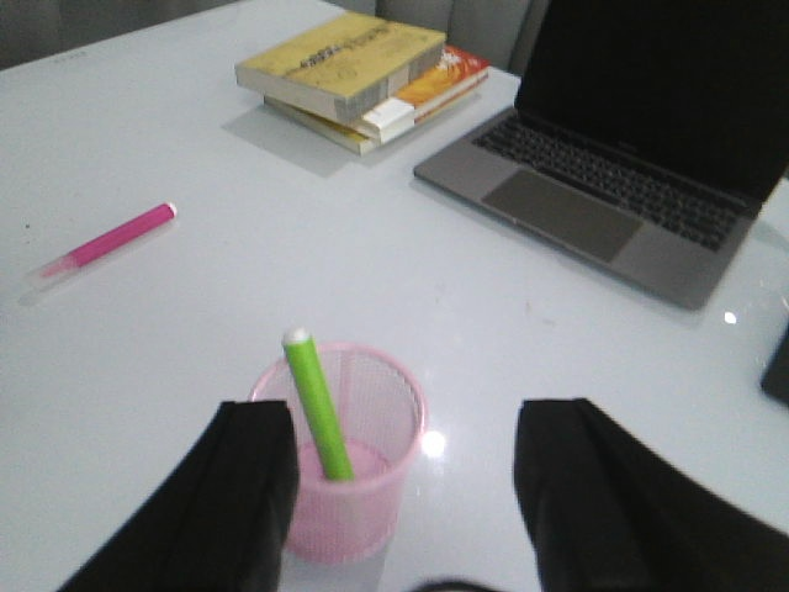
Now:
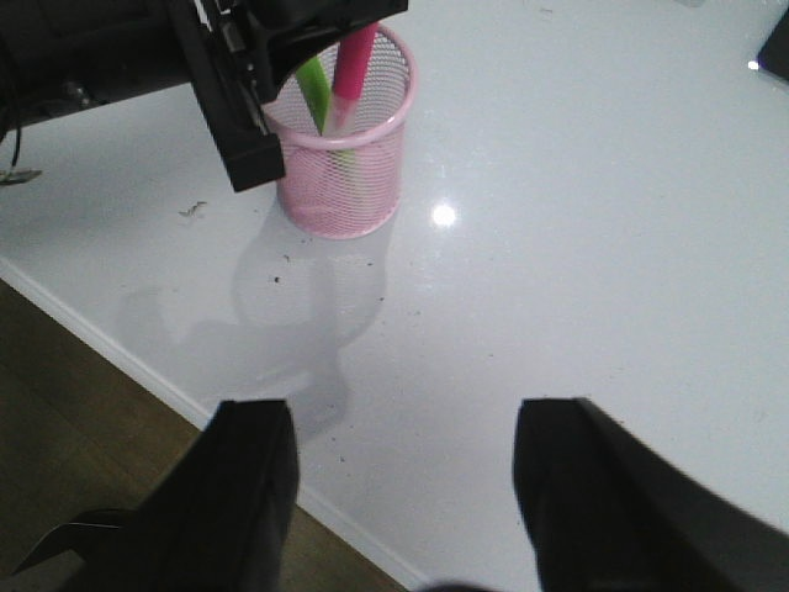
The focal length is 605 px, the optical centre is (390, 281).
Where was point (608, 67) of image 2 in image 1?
[615, 387]
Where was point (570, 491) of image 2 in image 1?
on the gripper
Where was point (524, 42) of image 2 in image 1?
[530, 354]
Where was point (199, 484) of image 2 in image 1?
on the gripper
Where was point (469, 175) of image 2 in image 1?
[474, 503]
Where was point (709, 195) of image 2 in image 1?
hidden
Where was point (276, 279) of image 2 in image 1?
out of view
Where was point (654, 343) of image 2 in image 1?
out of view
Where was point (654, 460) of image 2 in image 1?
on the gripper
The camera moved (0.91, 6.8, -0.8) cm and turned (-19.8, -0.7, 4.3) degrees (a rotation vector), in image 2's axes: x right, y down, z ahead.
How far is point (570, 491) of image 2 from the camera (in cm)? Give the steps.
Match in image 1: it moves with the camera, so can't triangulate
Estimated depth ≈ 9.3 cm
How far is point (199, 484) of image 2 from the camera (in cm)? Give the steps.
Match in image 1: it moves with the camera, so can't triangulate
Estimated depth ≈ 8.6 cm
